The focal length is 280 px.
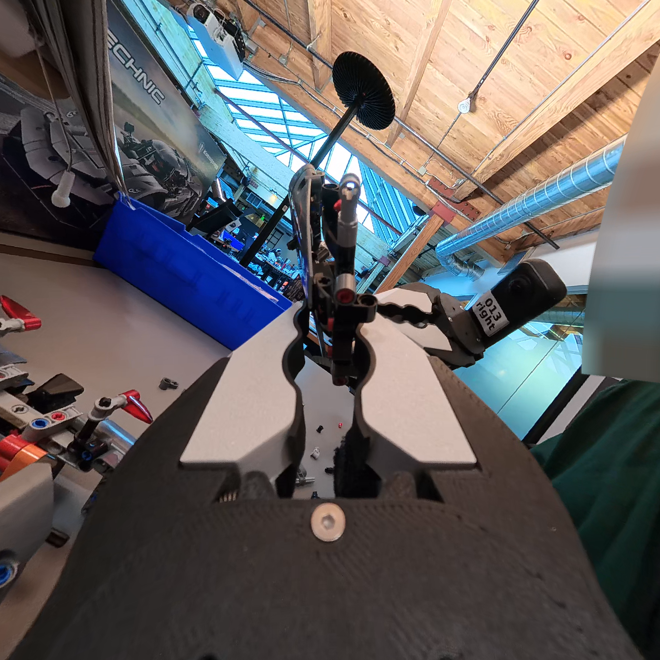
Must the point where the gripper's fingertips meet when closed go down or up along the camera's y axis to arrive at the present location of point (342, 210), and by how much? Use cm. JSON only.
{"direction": "up", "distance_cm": 2.6}

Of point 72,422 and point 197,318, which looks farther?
point 197,318

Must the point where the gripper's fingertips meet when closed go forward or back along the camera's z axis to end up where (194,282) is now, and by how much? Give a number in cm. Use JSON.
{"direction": "forward", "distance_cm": 25.5}

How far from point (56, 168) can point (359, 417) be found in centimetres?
44.8

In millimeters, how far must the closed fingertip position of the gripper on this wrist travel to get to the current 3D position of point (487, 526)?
116

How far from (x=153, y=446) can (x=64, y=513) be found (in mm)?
121

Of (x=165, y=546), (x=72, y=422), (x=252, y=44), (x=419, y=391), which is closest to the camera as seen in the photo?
(x=165, y=546)

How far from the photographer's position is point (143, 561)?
1.75 inches

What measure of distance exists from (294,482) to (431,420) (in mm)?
218

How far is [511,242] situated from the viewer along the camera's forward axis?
13.737ft

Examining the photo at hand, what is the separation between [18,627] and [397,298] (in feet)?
0.847

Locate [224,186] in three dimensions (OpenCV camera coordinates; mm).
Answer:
(-1192, -1619, 3124)

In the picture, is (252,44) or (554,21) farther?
(252,44)

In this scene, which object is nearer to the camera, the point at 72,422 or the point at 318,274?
the point at 318,274

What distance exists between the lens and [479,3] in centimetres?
218.9

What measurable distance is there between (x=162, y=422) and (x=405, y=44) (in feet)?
13.713

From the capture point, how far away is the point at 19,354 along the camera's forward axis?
0.617 ft

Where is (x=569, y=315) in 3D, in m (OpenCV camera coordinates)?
(2.681, -0.159, 3.096)

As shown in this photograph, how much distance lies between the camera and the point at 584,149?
2.603 meters

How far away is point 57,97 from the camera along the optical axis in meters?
0.188

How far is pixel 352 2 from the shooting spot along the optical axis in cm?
285.2

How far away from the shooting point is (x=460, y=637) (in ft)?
0.124

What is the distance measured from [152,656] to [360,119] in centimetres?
208.4

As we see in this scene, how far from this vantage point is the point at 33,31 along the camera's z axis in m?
0.148

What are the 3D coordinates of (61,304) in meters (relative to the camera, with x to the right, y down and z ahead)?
(-0.257, -0.025, 0.265)

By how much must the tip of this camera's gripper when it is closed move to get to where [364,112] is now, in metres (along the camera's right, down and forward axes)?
(0.199, -1.222, 1.425)

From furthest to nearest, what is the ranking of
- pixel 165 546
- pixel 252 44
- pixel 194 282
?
pixel 252 44
pixel 194 282
pixel 165 546
